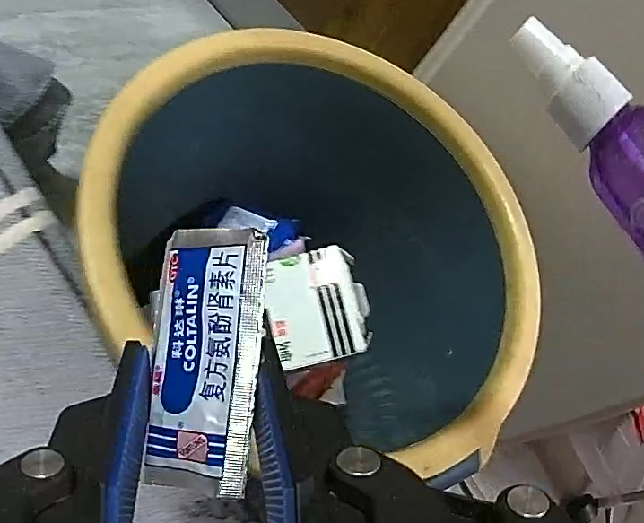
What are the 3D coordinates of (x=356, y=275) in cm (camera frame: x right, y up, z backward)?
(2.9, -1.2, -46.2)

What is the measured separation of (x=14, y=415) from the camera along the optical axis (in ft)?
0.645

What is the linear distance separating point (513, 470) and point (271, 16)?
0.592 m

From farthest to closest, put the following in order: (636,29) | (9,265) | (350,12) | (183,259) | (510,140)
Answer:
(350,12), (510,140), (636,29), (9,265), (183,259)

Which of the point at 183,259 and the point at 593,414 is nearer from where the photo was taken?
the point at 183,259

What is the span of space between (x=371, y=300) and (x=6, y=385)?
31.0cm

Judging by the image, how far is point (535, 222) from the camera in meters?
0.373

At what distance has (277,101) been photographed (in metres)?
0.342

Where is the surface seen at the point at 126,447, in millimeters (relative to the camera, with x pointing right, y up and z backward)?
(-31, -31, -82)

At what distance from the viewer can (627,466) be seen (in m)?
0.567

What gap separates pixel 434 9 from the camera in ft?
1.499

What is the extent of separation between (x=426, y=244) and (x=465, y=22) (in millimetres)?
155

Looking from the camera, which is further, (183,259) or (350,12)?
(350,12)

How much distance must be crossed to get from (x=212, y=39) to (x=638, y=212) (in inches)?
9.50

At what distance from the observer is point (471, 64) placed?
34.6 centimetres

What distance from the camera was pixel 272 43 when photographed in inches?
11.97

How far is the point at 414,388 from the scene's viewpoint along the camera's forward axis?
0.367 m

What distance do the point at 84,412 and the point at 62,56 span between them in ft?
1.904

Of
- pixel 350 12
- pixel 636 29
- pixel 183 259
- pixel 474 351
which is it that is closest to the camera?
pixel 183 259

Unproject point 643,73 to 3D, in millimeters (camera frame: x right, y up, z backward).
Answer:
(194, 102, -268)

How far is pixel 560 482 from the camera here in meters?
0.571

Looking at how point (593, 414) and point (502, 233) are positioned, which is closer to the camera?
point (502, 233)

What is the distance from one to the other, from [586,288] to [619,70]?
15.4 centimetres
